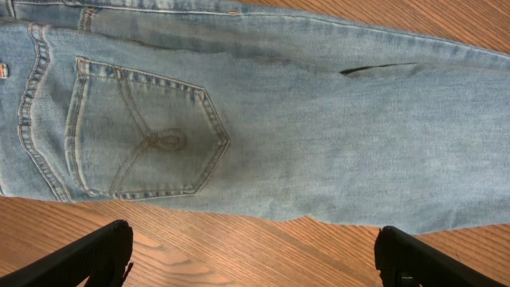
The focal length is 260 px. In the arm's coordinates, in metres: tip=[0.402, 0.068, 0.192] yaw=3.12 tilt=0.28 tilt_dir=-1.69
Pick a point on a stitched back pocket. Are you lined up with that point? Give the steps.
Stitched back pocket: at (143, 136)
Where the gripper would land: (250, 145)
Offset right in the picture ≈ -0.101 m
Offset up in the picture ≈ 0.011 m
Picture right, in the arm's axes = (cos(yaw), sin(yaw)) = (cos(3.12), sin(3.12)) = (-1.000, 0.022)
Picture up, in the arm's axes = (-sin(yaw), cos(yaw)) = (-0.022, -1.000)
Move = offset right * picture right + offset up * picture up = -0.101 * (-1.000, 0.022) + 0.011 * (-0.022, -1.000) = (0.101, -0.013) m
New position = tip + move = (0.402, 0.068) + (0.101, -0.013) = (0.503, 0.055) m
Distance to move = sqrt(0.101^2 + (-0.013)^2) = 0.102 m
Lined up (within 0.02 m)? 0.102 >= 0.02, so no
